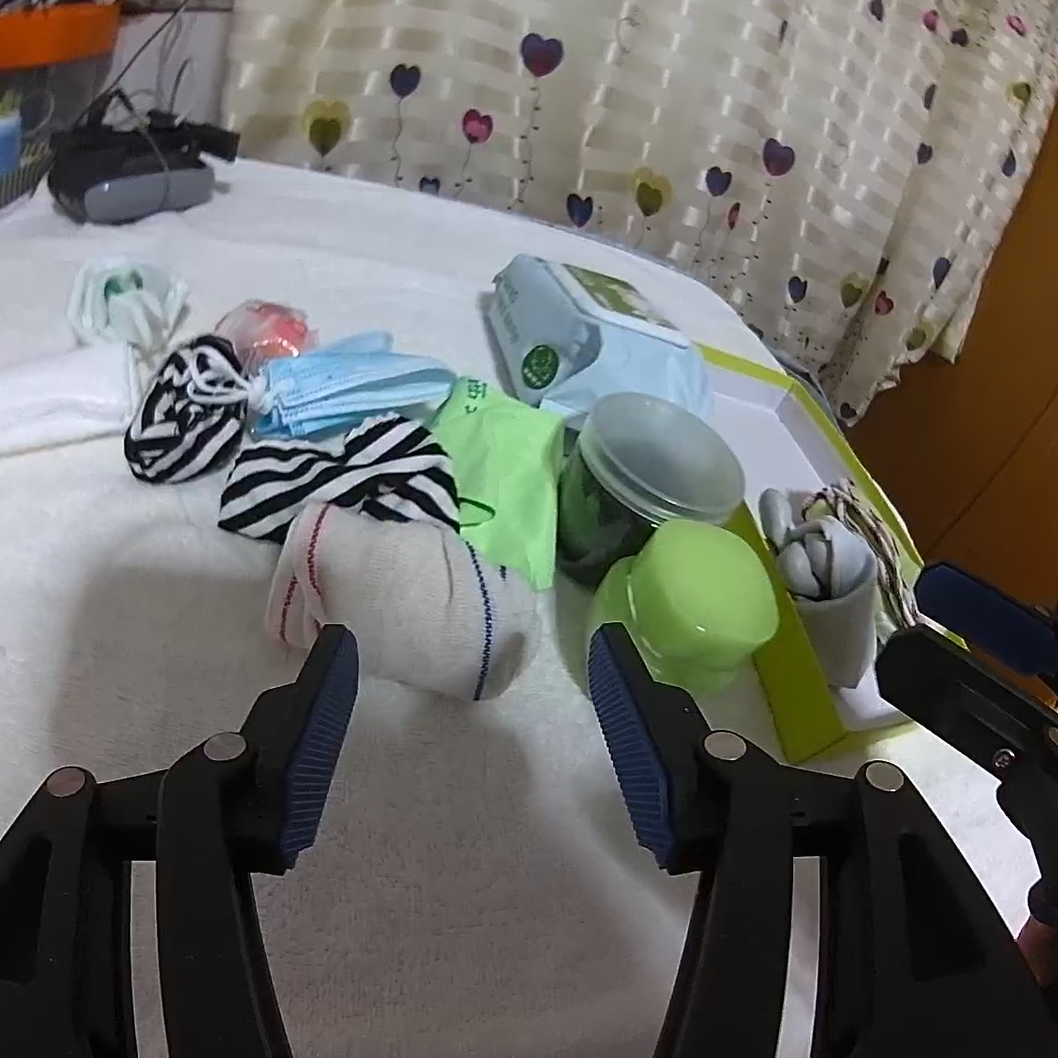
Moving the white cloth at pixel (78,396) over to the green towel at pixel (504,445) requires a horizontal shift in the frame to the right.
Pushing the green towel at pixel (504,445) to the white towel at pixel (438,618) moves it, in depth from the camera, closer
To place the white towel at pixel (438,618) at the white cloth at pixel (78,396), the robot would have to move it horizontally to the left in the image.
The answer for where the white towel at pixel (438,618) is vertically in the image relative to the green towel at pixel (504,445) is down.
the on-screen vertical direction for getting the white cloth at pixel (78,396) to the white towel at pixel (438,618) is down
